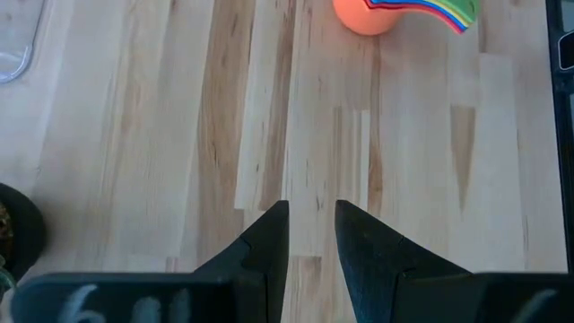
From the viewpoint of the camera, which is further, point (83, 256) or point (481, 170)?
point (481, 170)

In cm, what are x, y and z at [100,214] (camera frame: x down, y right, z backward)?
(4.6, -17.1, -26.1)

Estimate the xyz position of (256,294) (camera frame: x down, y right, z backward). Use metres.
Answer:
(0.022, -0.005, -0.049)

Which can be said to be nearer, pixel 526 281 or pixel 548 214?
pixel 526 281

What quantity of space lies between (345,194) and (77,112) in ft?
0.886

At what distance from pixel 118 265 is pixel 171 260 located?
0.046 metres

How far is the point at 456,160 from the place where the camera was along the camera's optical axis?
1.030 ft

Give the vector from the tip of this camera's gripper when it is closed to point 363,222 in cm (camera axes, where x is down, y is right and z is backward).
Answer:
(-0.2, 1.2, 2.5)

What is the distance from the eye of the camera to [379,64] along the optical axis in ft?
1.052

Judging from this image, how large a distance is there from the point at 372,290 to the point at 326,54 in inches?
11.25

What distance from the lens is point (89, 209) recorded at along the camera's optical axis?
0.261 metres

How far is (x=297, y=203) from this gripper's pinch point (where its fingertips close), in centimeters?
17.7

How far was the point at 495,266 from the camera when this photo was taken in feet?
0.987

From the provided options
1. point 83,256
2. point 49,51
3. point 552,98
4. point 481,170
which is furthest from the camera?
point 552,98

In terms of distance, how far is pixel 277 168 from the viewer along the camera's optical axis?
0.288m

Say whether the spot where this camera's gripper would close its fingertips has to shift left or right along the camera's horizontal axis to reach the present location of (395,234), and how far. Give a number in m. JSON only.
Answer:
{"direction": "right", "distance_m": 0.019}

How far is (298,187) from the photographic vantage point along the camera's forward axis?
0.288 m

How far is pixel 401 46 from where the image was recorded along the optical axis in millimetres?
328

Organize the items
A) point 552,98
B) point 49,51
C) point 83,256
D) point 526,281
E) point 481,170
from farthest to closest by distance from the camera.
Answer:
point 552,98 → point 481,170 → point 49,51 → point 83,256 → point 526,281

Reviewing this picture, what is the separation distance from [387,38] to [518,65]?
0.548 feet

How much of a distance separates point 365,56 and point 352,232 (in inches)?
11.05

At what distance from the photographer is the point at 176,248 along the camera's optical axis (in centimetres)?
26.5

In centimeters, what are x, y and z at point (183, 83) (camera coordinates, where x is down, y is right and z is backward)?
(-8.0, -10.6, -28.9)

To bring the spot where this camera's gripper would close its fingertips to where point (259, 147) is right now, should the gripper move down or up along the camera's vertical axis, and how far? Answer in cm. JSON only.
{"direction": "up", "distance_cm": 3.6}

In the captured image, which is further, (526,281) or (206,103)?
(206,103)

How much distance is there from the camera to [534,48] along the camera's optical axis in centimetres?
35.1

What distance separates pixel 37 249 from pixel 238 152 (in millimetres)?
180
